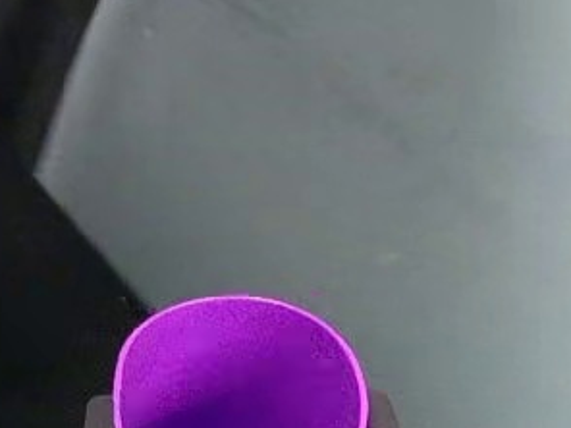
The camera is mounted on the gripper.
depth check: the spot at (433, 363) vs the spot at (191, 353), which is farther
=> The spot at (433, 363)
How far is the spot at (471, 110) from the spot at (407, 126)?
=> 61 mm
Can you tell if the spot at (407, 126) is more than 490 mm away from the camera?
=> Yes
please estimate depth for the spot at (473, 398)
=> 712 mm
